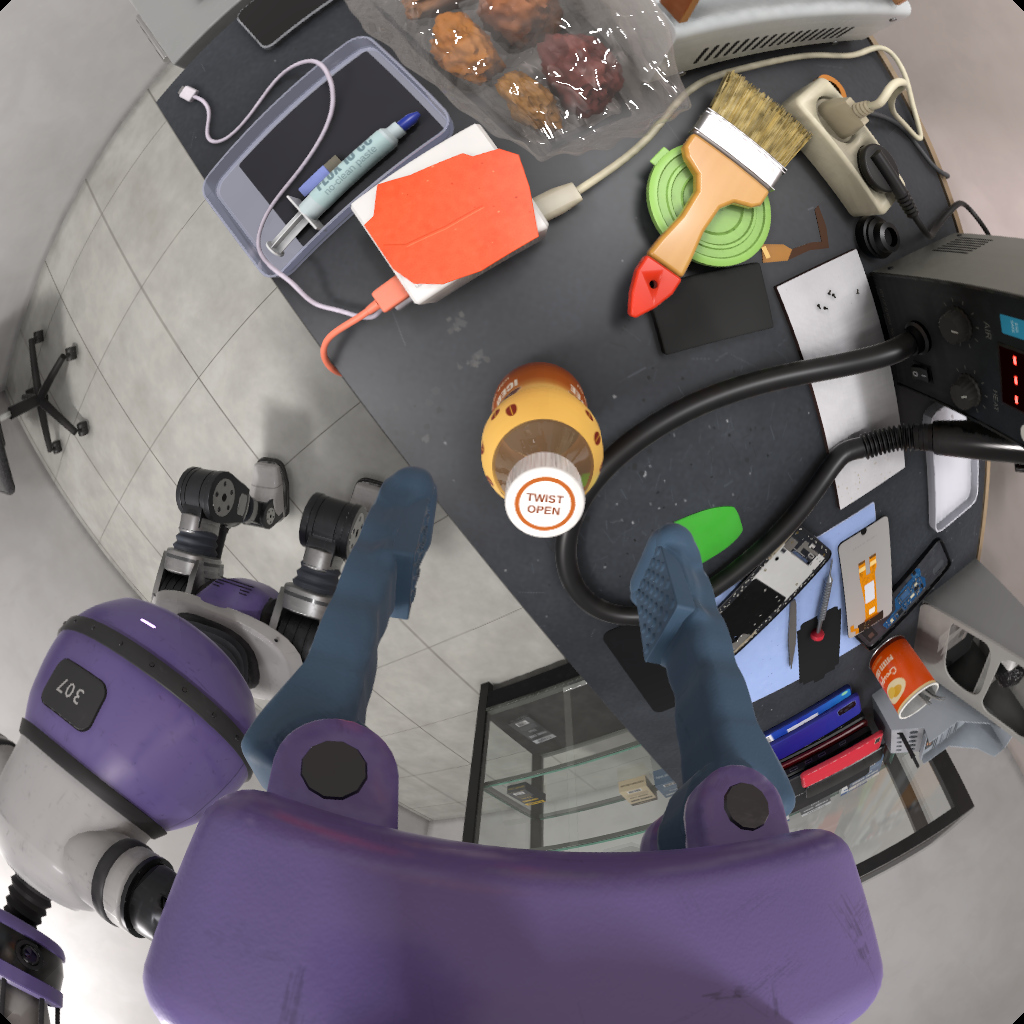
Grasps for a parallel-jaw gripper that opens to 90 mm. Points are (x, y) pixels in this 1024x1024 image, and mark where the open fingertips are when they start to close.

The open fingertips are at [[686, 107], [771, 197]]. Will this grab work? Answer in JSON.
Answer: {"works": true}

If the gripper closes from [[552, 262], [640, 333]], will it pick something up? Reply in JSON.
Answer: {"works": false, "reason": "slips"}

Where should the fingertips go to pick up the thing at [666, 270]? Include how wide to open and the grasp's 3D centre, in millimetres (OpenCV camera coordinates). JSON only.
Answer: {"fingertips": [[672, 127], [748, 218]], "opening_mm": 81, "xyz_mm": [133, -226, 202]}

